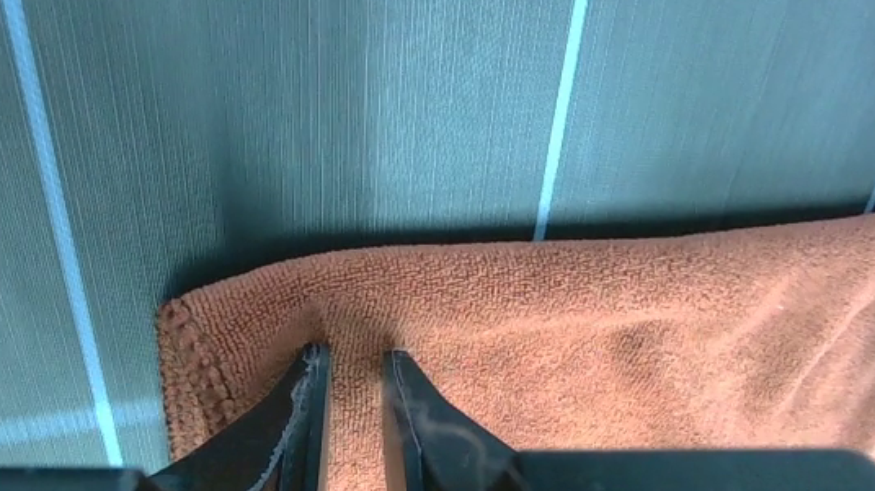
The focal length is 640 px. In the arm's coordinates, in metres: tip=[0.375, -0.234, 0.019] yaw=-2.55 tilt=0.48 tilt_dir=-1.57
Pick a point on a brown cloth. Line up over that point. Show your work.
Brown cloth: pixel (743, 336)
Going straight down, the gripper lands at: (354, 360)
Gap right in the image ≈ 0.114 m
Gap up in the image ≈ -0.010 m (as if seen from straight overhead; perspective puts the point's pixel above the landing spot)
Image right, in the arm's axes = (cos(yaw), sin(yaw)) = (cos(-2.55), sin(-2.55)) = (-0.830, -0.558)
Image up, in the arm's axes = (-sin(yaw), cos(yaw)) = (0.558, -0.830)
Move = gap right · image right + gap up · image up = 0.114 · (-0.830, -0.558) + (-0.010) · (0.558, -0.830) = (-0.100, -0.055) m
Target = tip + move = (0.375, -0.234) + (-0.100, -0.055) = (0.275, -0.289) m
Distance to move = √((-0.100)² + (-0.055)²) = 0.114 m
Lined up before the move (within 0.02 m)? 0.114 ≥ 0.02, so no
